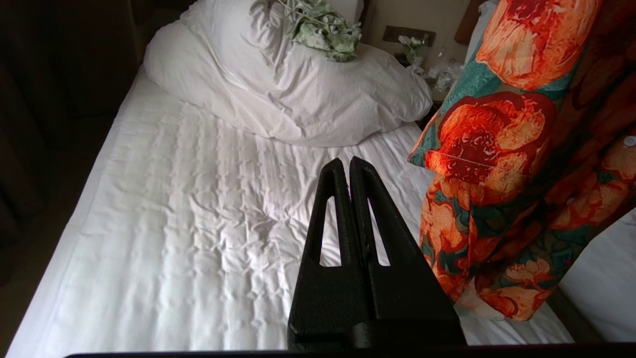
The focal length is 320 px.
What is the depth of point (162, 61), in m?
1.161
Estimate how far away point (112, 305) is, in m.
0.624
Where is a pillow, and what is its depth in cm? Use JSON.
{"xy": [224, 60], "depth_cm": 109.3}
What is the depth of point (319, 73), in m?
1.063
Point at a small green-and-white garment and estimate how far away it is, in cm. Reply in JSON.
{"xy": [321, 30], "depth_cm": 101.6}
